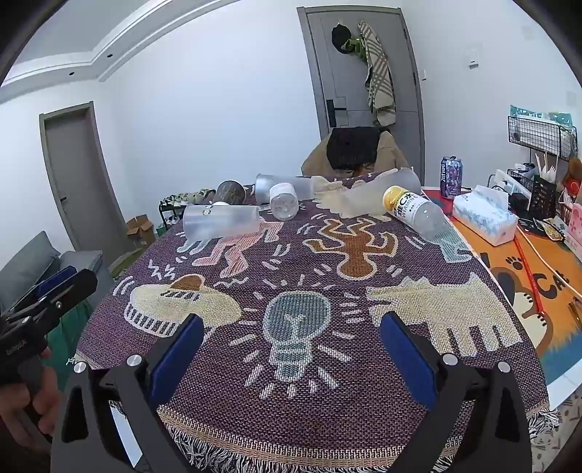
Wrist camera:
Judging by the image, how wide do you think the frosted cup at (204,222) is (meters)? 0.070 meters
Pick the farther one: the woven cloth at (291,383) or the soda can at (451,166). The soda can
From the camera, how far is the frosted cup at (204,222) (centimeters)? 43.6 centimeters
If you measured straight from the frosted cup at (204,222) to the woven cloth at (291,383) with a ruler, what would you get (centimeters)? 35.8 centimeters
